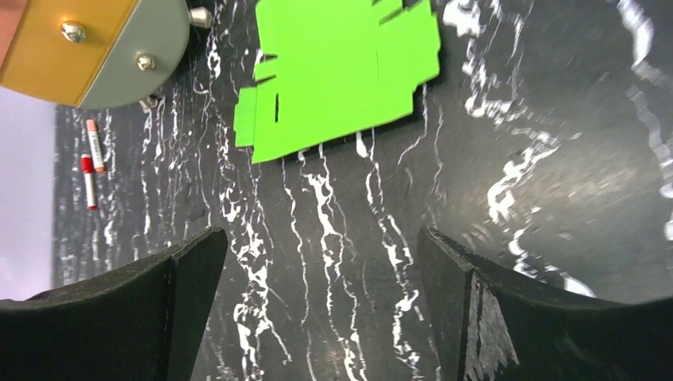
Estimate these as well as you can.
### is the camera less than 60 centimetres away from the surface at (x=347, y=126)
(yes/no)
Yes.

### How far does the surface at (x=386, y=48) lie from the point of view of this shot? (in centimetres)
Around 29.6 centimetres.

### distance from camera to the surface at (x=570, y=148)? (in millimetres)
It's roughly 219 millimetres from the lens.

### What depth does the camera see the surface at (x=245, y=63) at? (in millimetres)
412 millimetres, roughly.

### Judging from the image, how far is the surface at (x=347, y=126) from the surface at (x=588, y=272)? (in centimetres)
Just about 20.2 centimetres.

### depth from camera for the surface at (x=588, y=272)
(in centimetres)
Estimated at 20.7 centimetres.

